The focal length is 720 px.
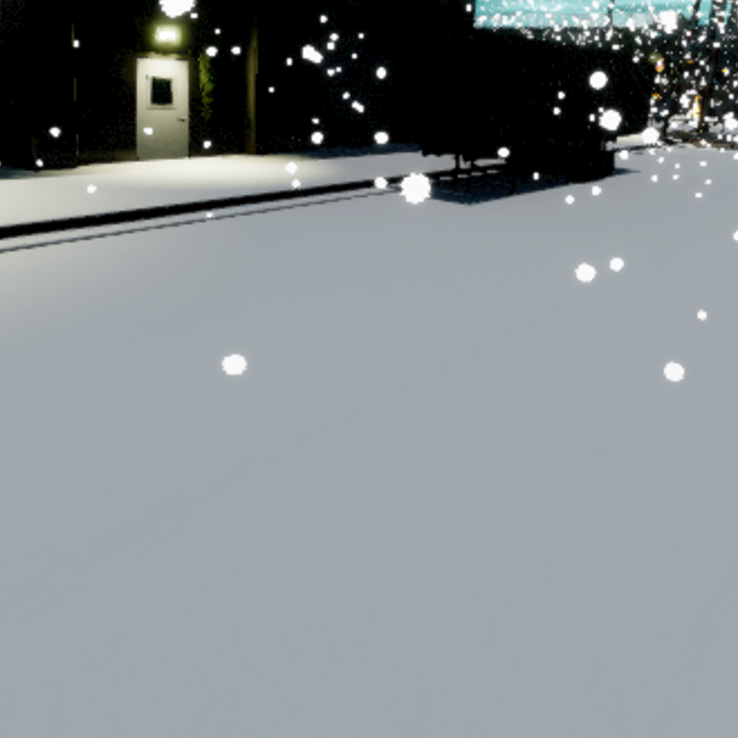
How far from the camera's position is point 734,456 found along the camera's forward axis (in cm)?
553

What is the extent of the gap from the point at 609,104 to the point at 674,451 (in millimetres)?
17023

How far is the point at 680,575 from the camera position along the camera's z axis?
14.0ft

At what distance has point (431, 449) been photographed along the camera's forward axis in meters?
5.39

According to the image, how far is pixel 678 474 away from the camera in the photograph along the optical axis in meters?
5.25

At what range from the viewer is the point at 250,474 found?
194 inches

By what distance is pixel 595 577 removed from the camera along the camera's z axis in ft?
13.8

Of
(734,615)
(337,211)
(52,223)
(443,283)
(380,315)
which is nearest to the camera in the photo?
(734,615)

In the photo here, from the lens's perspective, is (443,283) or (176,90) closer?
(443,283)

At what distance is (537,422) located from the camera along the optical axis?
5.85 metres

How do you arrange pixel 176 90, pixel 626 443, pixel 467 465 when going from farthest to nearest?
pixel 176 90, pixel 626 443, pixel 467 465

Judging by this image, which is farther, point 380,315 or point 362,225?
point 362,225

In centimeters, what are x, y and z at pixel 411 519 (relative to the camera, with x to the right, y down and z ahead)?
(26, 87, 459)

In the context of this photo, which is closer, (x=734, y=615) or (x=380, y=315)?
(x=734, y=615)

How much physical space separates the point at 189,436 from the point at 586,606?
287 cm

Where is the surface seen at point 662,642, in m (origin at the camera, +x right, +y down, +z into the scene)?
(1.44, 1.29, 3.77)

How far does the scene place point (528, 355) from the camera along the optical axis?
7.19 m

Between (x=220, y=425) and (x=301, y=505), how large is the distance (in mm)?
1193

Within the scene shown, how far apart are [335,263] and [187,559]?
641 cm

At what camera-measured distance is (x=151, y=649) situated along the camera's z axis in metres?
3.55

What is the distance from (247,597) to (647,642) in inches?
78.3

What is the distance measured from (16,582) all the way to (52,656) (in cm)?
60

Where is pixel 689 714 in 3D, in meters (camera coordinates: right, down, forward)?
(1.39, 1.46, 3.41)
